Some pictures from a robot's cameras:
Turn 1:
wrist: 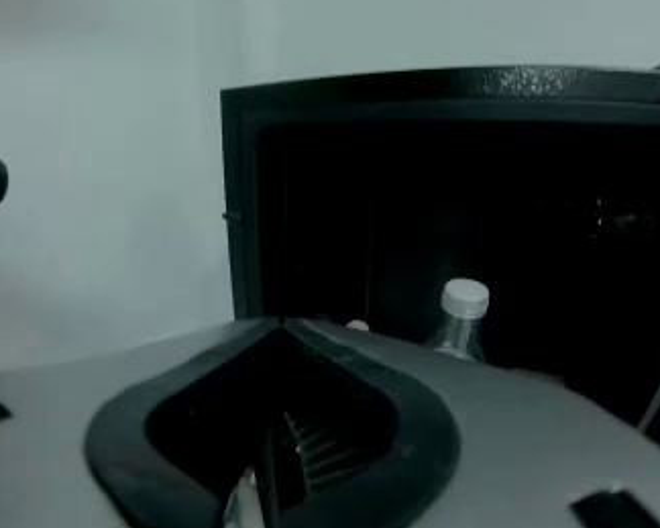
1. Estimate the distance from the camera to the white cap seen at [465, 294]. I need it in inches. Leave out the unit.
11
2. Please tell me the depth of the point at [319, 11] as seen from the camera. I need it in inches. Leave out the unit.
17
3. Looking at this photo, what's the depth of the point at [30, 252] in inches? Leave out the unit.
13
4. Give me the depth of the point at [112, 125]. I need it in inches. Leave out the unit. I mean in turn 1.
16
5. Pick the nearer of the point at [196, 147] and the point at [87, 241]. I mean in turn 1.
point at [87, 241]
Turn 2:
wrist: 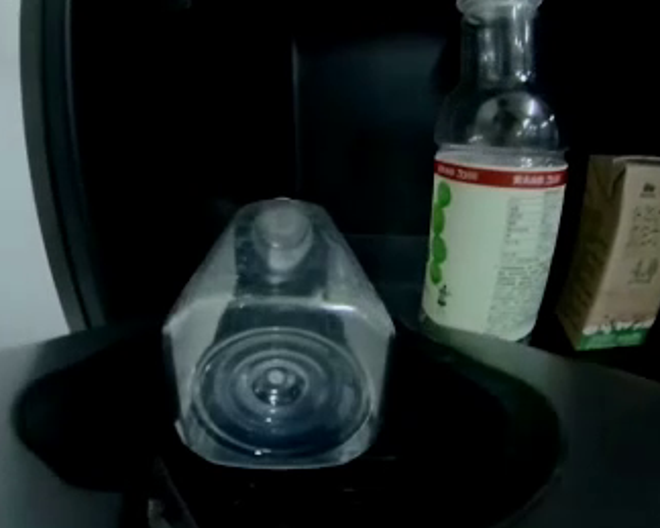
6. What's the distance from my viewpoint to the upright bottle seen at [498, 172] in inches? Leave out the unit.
5
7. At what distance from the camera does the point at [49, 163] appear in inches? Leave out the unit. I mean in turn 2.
3
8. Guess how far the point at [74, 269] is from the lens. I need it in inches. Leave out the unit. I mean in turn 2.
4
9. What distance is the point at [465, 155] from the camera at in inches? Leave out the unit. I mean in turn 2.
5
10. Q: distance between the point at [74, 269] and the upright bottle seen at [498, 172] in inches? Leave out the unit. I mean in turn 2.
7
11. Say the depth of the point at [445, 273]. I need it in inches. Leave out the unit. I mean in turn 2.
6
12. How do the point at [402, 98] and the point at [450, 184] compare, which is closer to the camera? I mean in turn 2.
point at [450, 184]
